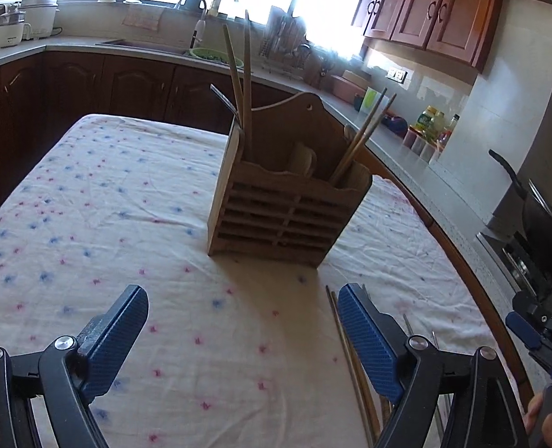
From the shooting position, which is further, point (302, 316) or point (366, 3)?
point (366, 3)

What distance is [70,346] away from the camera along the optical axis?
5.9cm

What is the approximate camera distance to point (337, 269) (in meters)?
0.361

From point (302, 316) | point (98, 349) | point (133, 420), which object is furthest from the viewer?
point (302, 316)

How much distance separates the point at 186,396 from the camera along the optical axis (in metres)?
0.171

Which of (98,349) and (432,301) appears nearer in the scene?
(98,349)

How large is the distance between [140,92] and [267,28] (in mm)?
853

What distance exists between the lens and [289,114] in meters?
0.277

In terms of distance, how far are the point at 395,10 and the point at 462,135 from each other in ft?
2.831

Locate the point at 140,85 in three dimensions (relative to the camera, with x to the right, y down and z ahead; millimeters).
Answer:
(-619, -651, 1060)

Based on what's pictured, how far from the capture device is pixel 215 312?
24.3 centimetres

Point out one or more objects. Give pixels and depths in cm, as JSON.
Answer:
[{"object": "wooden holder", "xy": [290, 206], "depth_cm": 27.6}, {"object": "desk", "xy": [75, 233], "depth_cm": 23.6}]

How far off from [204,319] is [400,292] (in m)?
0.287

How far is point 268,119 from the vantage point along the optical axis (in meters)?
0.275

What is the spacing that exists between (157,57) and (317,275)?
1.196 metres

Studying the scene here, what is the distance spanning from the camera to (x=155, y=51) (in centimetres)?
102.3

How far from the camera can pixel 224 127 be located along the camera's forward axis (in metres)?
1.304

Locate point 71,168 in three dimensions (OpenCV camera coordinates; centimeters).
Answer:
(-28.9, -7.9, 30.7)
